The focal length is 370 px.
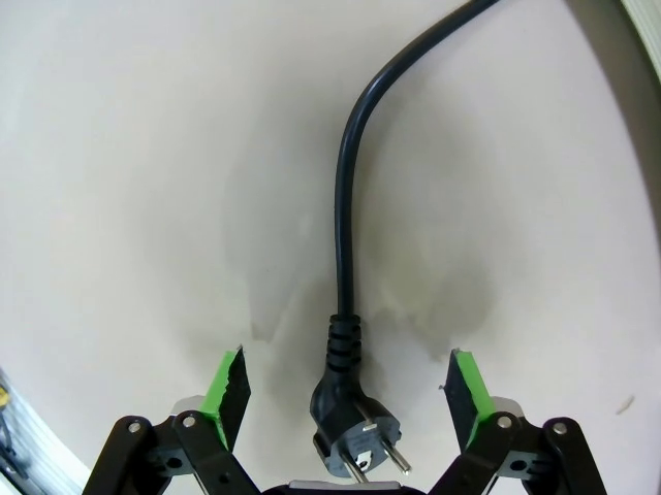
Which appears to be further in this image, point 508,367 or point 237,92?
point 508,367

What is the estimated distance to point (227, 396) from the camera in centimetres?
11.4

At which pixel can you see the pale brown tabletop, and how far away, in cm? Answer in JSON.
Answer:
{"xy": [135, 155], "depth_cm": 14.0}

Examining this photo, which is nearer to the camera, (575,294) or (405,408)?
(575,294)

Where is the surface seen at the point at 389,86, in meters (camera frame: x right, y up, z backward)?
(0.021, 0.061, -0.124)

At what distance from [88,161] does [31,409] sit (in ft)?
0.655

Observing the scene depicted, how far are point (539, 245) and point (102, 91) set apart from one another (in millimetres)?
202

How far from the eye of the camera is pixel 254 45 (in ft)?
0.413

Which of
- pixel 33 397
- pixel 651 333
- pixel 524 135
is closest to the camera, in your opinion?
pixel 524 135

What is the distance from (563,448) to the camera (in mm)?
76

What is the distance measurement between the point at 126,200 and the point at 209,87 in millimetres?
61

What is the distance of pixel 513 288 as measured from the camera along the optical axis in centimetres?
15.0

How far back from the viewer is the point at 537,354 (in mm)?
161

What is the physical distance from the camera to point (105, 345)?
6.72 inches

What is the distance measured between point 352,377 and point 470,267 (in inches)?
2.63

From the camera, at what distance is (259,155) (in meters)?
0.139

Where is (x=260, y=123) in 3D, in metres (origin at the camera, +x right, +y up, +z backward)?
(-0.027, 0.051, -0.135)

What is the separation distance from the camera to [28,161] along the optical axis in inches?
5.59

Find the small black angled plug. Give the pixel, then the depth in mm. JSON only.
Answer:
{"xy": [351, 423], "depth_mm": 136}
